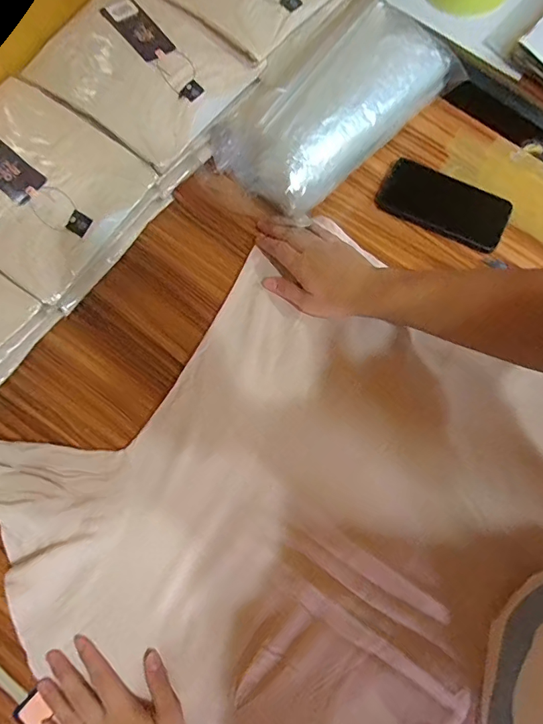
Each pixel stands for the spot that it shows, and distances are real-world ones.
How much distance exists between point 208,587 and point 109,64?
0.646m

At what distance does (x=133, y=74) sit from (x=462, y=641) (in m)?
0.776

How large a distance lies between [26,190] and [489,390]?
603 mm

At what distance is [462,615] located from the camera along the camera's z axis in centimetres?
44.8

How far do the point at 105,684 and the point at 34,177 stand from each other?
581 millimetres

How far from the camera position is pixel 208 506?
1.610 feet

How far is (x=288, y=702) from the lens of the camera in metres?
0.433

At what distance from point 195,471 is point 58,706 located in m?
0.285

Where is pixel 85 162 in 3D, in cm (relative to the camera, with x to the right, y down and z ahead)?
(-22.2, -23.6, 52.9)

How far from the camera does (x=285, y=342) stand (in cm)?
53.4

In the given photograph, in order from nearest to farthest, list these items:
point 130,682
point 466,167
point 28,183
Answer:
1. point 130,682
2. point 28,183
3. point 466,167

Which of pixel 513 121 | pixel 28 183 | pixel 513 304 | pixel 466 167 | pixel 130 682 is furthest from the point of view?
pixel 513 121

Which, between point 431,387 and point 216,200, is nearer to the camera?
point 431,387

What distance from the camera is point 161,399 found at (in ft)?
1.741

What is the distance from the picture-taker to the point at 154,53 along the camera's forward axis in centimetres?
56.4

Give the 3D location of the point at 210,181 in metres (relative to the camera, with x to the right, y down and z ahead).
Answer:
(-0.084, -0.246, 0.604)

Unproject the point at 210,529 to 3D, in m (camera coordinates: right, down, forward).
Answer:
(-0.071, 0.198, 0.485)

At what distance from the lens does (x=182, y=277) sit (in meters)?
0.569

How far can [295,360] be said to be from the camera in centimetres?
52.7

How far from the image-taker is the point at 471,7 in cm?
65.3

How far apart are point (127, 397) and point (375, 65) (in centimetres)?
50.1

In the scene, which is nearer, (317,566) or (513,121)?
(317,566)
